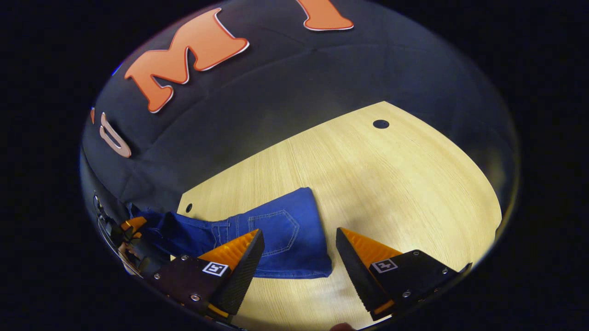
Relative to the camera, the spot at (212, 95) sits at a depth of 32.6 centimeters.
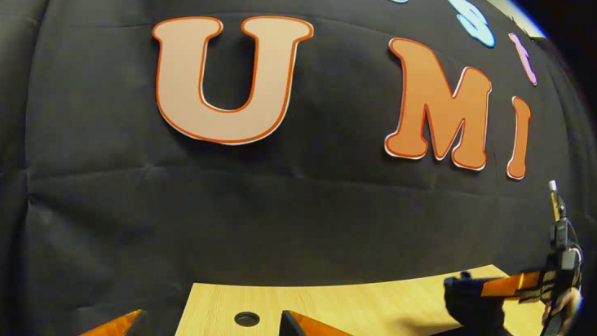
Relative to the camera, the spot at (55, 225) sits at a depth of 34.4 centimeters.
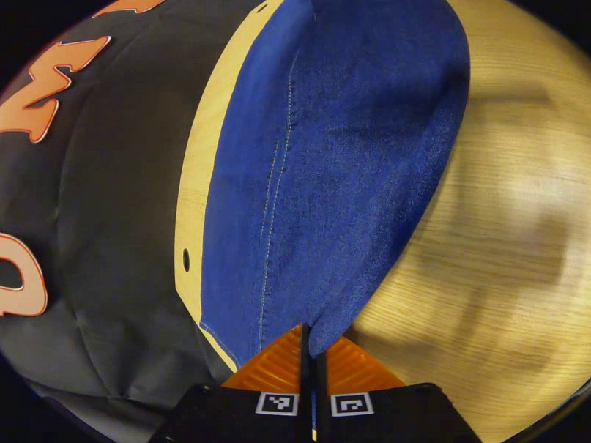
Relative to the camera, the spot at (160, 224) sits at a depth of 49.7 centimeters.
